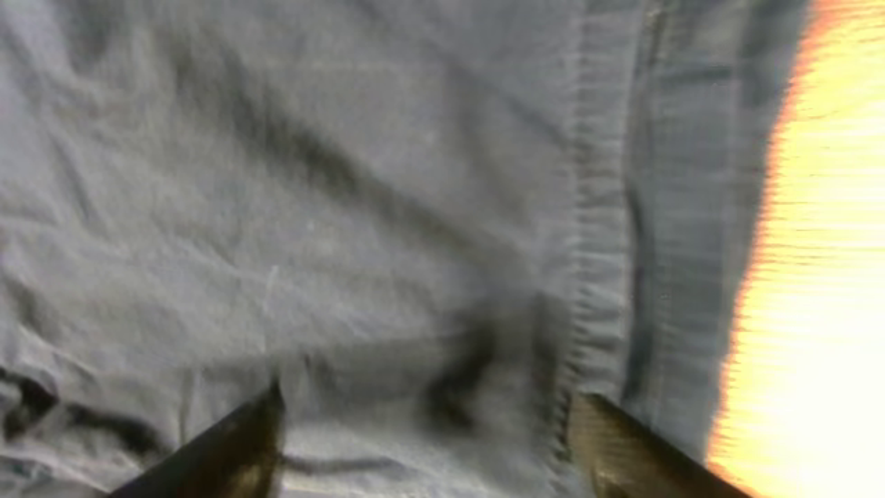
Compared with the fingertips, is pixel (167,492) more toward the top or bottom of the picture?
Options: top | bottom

bottom

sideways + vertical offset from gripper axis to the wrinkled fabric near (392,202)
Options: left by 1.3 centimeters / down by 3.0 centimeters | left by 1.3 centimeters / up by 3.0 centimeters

left by 1.3 centimeters / up by 3.0 centimeters

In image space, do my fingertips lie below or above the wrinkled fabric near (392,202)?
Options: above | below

below

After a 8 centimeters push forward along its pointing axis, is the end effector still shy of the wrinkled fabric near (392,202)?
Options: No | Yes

No

